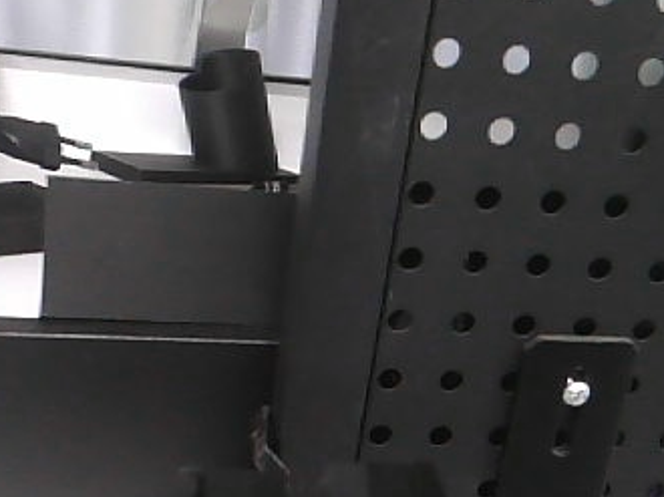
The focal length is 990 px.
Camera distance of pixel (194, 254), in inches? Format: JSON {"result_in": 10.9}
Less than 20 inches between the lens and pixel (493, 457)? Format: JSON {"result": true}
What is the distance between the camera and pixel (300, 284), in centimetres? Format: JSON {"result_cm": 23.1}
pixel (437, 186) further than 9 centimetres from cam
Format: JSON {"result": true}
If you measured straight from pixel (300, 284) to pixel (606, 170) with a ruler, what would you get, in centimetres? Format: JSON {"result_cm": 7.5}
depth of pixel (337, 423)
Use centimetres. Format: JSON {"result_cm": 24.4}
